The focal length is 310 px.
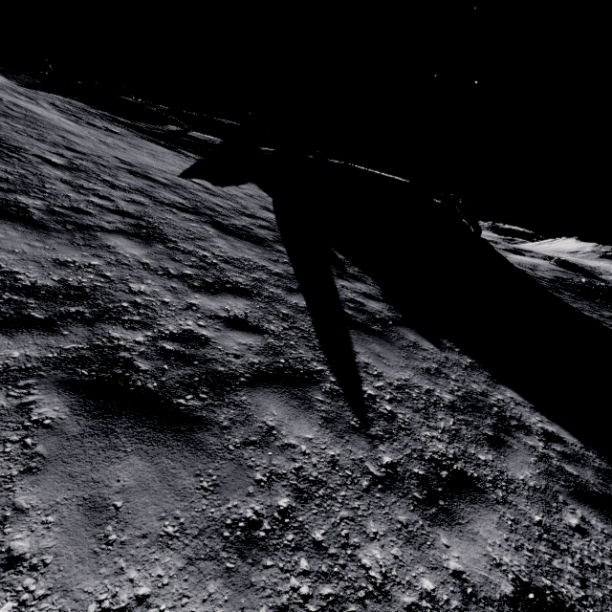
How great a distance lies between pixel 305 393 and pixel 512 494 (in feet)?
8.61

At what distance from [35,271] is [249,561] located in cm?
410

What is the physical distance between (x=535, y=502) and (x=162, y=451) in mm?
4126

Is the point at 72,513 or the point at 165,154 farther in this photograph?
the point at 165,154

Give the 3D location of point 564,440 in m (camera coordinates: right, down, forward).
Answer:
(4.26, 2.21, 5.04)

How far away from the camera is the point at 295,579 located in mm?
2070

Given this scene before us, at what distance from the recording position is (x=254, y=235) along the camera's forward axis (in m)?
8.54

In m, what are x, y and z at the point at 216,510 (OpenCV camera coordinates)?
(-0.66, 1.51, 2.26)

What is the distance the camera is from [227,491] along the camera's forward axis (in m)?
2.40

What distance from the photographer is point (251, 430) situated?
297cm

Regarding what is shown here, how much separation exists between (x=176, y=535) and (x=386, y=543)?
1.65m

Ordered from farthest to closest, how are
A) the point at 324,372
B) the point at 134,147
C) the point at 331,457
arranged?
1. the point at 134,147
2. the point at 324,372
3. the point at 331,457

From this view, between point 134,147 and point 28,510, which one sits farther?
point 134,147

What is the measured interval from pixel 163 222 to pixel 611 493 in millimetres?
9081

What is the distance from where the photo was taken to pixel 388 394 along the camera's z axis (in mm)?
4340

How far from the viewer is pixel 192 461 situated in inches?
98.5

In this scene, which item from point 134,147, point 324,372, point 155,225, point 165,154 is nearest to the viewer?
point 324,372

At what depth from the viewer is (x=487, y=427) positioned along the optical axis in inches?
178

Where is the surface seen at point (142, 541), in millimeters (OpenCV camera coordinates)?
(-1038, 1501, 1948)

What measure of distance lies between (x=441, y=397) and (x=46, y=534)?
4722mm

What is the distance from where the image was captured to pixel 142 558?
1.88m

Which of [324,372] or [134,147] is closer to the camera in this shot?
[324,372]

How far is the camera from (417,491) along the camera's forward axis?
10.0 feet
